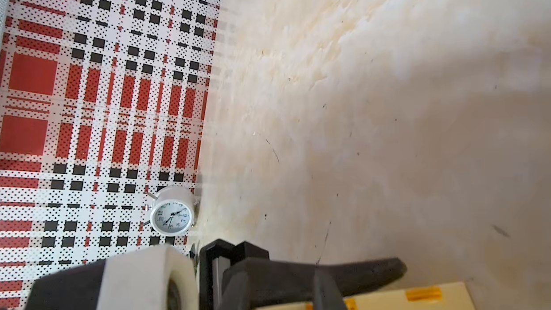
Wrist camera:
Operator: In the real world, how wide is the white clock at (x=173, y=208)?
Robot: 8.4 cm
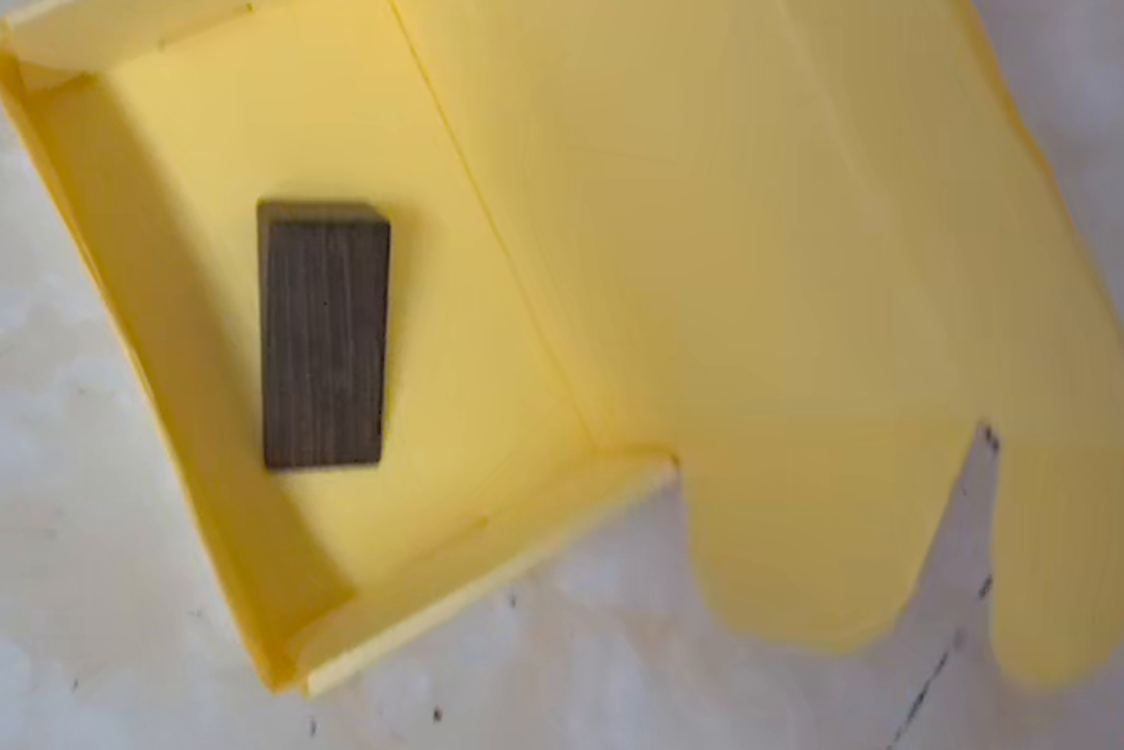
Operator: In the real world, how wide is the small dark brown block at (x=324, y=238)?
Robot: 3.0 cm
